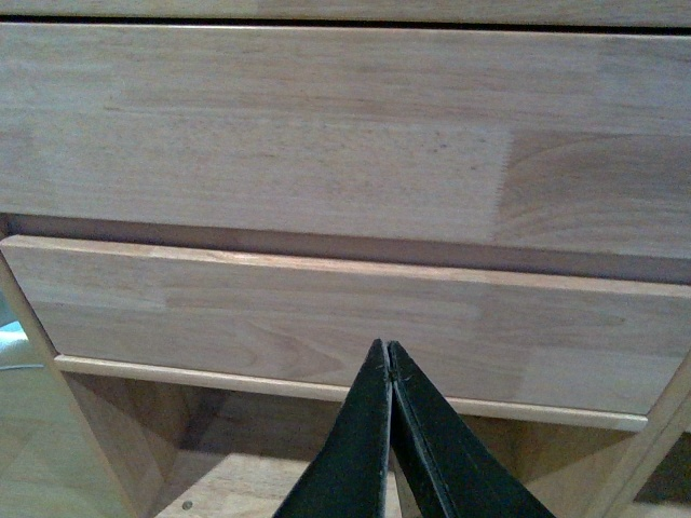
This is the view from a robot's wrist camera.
Tell me how far into the scene the wooden floor seen at (x=238, y=486) sits, measured from the camera.
67.5 centimeters

Camera-to-spot at pixel (x=405, y=371) range?
8.6 centimeters

How far into the scene is the spot at pixel (x=134, y=179), counting from the camera?
29.5 centimeters

So how far away from us is the spot at pixel (x=583, y=63) in this picture?
22.4 centimeters

Are the camera and the spot at pixel (x=231, y=193) more than 40 centimeters apart? Write 1 for yes and 0 for no.
0

How far is the spot at pixel (x=686, y=246) from where the picture was taken?
27.6 centimeters

